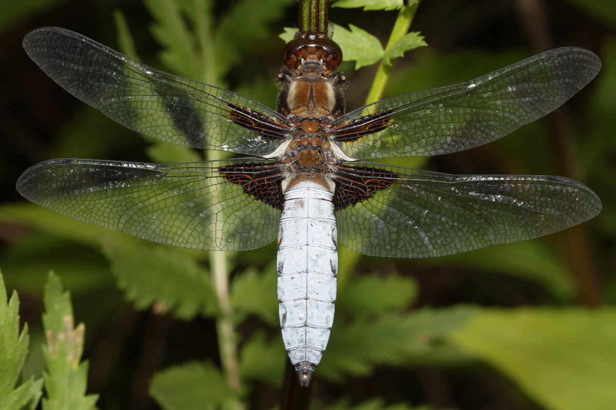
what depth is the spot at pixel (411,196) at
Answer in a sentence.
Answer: The camera is 10.3 centimeters from the spot at pixel (411,196).
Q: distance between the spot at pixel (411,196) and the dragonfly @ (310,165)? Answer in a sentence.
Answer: My estimate is 1.4 centimeters.
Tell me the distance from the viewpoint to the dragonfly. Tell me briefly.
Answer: Close to 9.9 centimeters.
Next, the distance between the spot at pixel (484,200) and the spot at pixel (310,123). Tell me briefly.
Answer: Straight line: 2.4 centimeters.
